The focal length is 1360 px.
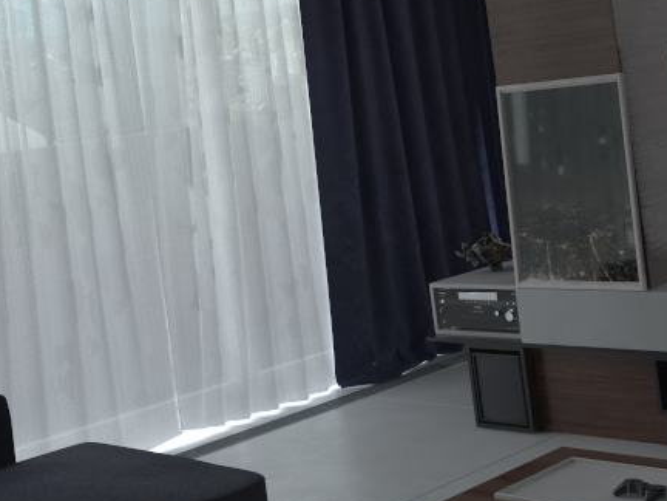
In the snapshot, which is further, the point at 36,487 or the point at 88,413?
the point at 88,413

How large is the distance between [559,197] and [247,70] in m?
1.54

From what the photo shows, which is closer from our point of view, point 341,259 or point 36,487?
point 36,487

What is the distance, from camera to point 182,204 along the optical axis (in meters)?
5.32

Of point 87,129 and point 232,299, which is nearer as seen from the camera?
point 87,129

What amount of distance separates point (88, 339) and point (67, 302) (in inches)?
7.9

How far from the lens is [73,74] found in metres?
4.94

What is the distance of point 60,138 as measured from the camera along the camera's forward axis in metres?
4.97

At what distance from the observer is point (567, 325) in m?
4.77

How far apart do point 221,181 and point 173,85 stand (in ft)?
1.49

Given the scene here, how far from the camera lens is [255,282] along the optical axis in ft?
18.5

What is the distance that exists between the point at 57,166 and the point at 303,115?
133 cm

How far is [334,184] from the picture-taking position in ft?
19.5

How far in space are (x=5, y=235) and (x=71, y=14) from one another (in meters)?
0.87

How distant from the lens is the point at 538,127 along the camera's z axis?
475 cm

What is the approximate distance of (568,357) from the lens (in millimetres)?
4861

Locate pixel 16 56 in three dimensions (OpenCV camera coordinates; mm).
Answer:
(-1146, -690, 4830)

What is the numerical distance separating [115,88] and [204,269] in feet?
2.71

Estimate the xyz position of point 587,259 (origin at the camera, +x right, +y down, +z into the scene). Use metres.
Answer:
(0.84, 0.02, 4.69)

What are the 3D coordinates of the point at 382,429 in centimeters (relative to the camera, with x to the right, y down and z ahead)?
(17, 65, 525)

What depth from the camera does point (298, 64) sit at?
5808mm

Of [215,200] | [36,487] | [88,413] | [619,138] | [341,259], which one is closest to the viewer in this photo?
[36,487]

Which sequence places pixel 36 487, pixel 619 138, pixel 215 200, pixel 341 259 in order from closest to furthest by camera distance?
pixel 36 487
pixel 619 138
pixel 215 200
pixel 341 259
